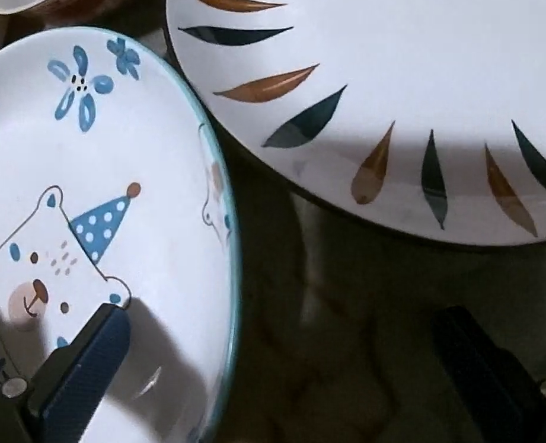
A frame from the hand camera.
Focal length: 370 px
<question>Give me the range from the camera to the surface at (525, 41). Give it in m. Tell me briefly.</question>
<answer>Its depth is about 0.116 meters.</answer>
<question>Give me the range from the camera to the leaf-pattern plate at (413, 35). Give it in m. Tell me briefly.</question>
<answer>Its depth is about 0.123 meters.</answer>
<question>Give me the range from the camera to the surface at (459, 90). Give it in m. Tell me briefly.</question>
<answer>Its depth is about 0.117 meters.</answer>
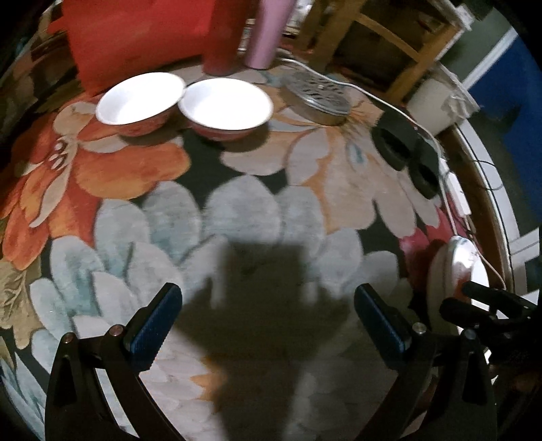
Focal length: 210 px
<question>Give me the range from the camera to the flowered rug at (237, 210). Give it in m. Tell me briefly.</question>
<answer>Its depth is about 0.215 meters.</answer>
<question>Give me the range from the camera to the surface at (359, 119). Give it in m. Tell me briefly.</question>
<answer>Its depth is about 0.371 meters.</answer>
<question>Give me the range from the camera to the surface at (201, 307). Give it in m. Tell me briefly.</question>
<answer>Its depth is about 0.171 meters.</answer>
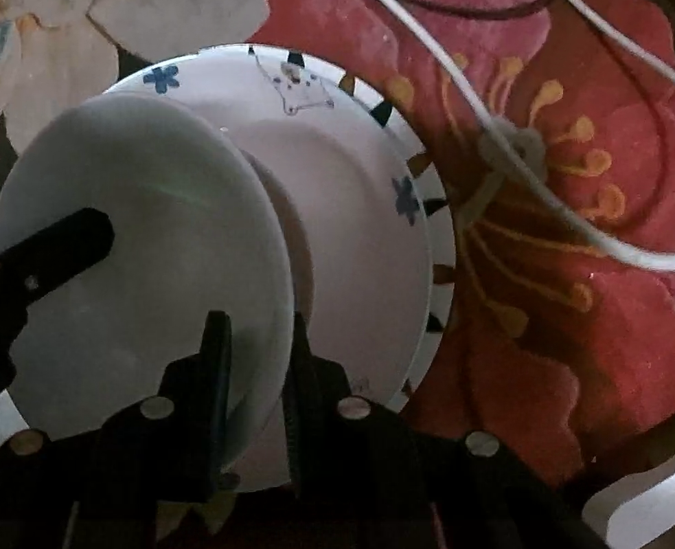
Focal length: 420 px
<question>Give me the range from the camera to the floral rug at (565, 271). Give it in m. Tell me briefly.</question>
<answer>Its depth is about 0.220 meters.</answer>
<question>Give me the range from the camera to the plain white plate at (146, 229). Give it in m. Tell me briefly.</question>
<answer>Its depth is about 0.131 meters.</answer>
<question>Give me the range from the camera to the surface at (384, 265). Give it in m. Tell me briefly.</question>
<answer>Its depth is about 0.166 meters.</answer>
